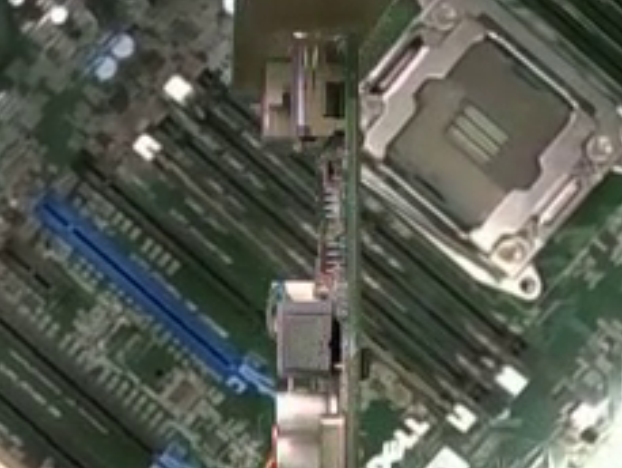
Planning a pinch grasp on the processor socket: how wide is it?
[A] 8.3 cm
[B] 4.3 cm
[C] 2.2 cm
[A]

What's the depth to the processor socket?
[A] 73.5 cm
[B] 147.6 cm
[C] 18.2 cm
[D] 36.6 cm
[D]

